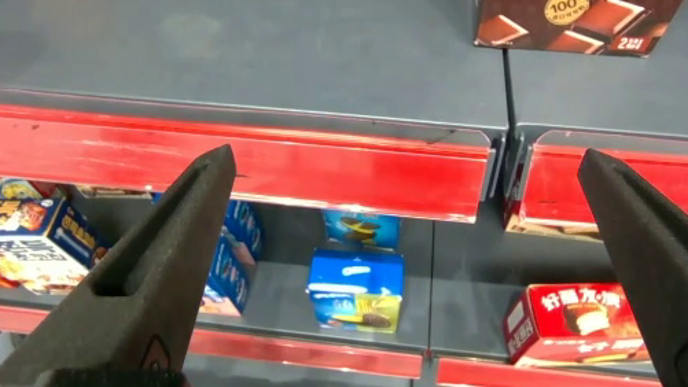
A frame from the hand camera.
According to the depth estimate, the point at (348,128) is 20.4 cm from the camera.
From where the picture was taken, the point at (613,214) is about 10.2 cm away.
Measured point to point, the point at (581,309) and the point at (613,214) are 39.0 cm apart.
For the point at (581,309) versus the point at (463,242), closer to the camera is the point at (581,309).
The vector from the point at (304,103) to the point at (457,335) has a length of 41.8 cm.
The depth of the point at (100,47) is 24.4 cm.
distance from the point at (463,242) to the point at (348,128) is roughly 43.3 cm
